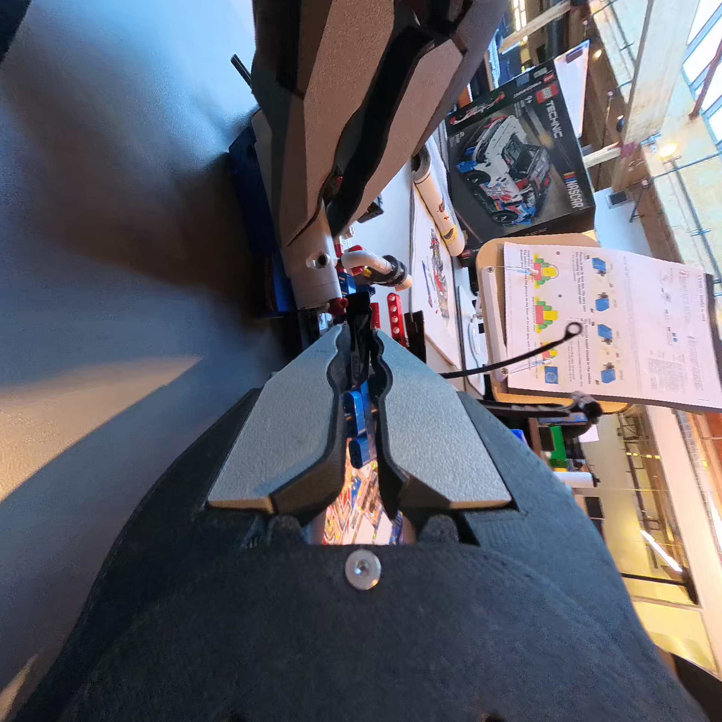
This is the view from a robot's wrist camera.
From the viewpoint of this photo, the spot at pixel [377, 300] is 30.6cm away.
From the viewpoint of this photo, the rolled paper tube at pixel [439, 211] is 51.6cm away.
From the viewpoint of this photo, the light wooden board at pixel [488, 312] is 55.1cm away.
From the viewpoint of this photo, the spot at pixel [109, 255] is 11.4cm away.
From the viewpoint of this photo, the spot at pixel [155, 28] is 14.5cm away.
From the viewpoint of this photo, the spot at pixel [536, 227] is 61.9cm away.
